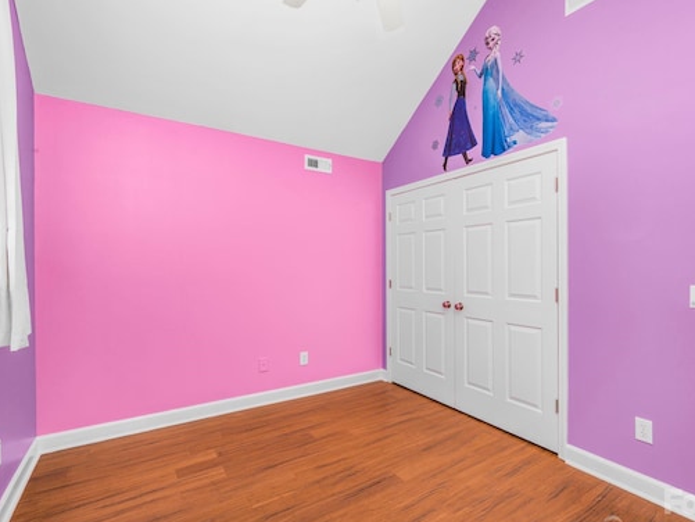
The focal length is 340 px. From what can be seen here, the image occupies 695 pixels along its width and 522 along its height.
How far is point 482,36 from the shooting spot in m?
2.78

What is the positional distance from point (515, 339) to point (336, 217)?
2.07m

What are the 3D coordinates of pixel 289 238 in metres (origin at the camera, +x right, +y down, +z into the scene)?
(-0.56, -0.22, 3.36)

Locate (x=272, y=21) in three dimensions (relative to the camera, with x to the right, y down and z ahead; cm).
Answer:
(-52, -170, 253)

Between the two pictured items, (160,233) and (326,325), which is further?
(326,325)

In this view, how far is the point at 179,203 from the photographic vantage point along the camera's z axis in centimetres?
287

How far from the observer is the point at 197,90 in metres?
2.77

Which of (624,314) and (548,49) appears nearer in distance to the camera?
(624,314)

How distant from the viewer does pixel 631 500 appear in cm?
172

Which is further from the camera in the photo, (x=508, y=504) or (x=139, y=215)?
(x=139, y=215)

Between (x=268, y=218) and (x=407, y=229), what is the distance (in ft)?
4.58

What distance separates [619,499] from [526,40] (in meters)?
2.95

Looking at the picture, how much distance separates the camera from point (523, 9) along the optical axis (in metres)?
2.46

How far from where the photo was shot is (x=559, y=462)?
207 cm

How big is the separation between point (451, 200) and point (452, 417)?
6.14 feet

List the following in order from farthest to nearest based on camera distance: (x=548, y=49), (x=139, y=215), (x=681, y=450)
(x=139, y=215), (x=548, y=49), (x=681, y=450)

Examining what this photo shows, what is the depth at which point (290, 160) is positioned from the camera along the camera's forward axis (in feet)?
11.1

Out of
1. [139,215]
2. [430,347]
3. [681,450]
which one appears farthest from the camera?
[430,347]

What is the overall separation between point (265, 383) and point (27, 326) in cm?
201

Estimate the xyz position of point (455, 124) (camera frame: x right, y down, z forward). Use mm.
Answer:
(963, -1199, 3013)

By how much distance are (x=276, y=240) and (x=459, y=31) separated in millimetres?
2423

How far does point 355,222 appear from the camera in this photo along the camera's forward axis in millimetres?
3750

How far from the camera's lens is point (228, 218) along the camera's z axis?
3.06 m
